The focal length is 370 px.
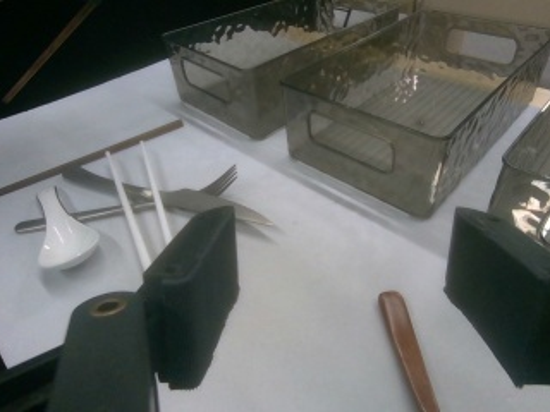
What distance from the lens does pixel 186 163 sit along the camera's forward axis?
377 mm

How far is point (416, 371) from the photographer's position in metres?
0.197

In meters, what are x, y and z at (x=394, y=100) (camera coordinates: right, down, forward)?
(0.140, -0.124, 0.426)

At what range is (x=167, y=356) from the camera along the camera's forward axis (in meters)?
0.070

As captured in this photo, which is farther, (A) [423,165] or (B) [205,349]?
(A) [423,165]

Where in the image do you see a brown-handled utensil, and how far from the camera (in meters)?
[409,349], 0.206 meters

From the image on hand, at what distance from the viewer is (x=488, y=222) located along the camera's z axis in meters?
0.083

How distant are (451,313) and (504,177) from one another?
0.090 metres

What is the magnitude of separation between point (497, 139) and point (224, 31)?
347mm

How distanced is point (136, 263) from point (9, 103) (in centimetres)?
49.1

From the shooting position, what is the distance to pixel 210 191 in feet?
1.083

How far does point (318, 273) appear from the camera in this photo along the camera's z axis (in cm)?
26.1

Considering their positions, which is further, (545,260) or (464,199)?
(464,199)

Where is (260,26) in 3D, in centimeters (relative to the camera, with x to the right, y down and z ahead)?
(-1.9, -24.4, 51.1)

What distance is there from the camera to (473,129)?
0.268 metres

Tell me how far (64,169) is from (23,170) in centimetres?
4.5

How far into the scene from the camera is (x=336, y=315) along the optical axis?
23.6cm

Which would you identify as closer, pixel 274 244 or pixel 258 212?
pixel 274 244
